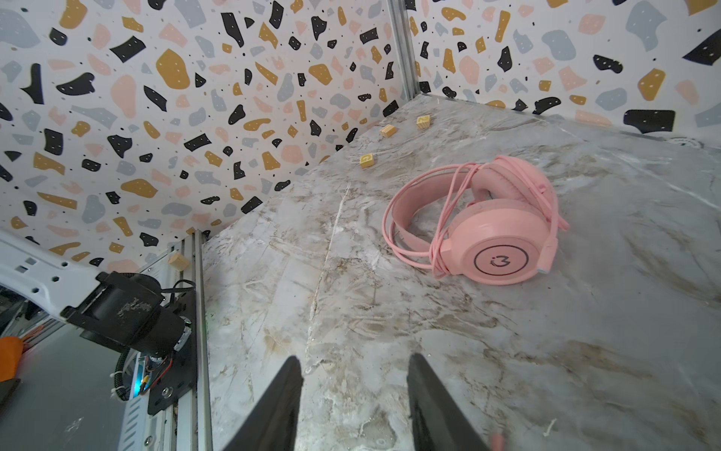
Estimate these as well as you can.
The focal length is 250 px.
State whether the pink headphones located at <497, 245> appears left or right of the gripper.
Right
If I'm looking through this camera, how far away is the pink headphones located at <497, 245> (cm)?
25.7 centimeters
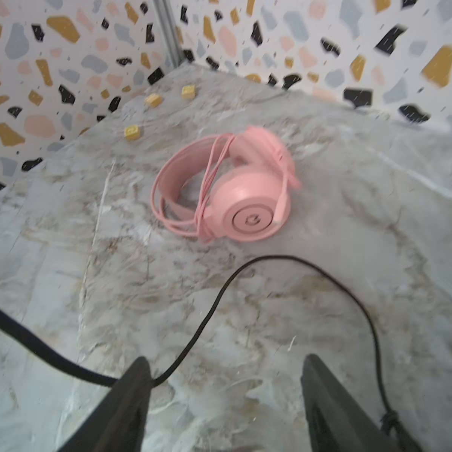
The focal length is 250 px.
State whether the pink headphones located at <243, 211> appears left or right of the gripper.
Right
If I'm looking through this camera, how far away is the pink headphones located at <243, 211> (cm)?
29.9 centimeters
